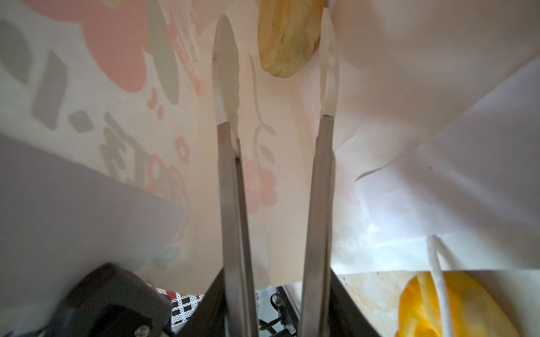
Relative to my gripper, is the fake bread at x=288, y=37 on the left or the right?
right
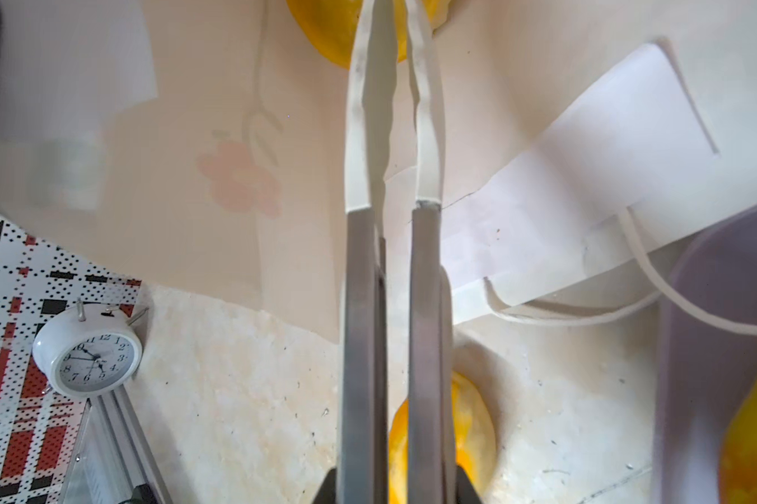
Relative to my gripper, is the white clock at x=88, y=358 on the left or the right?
left
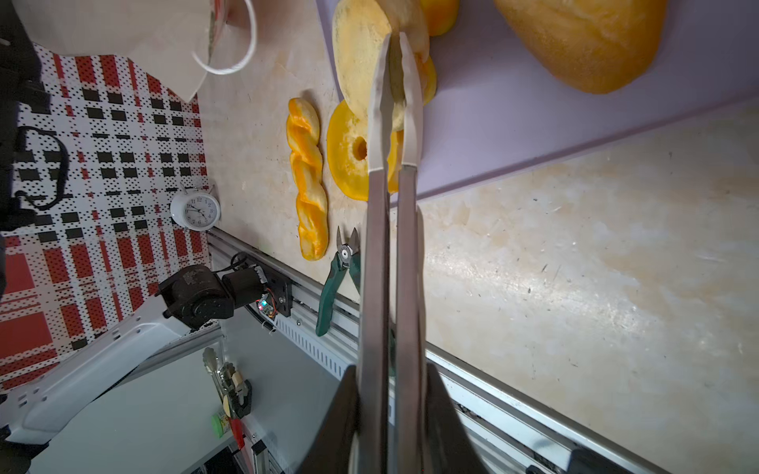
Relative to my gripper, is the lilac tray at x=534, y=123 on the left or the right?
right
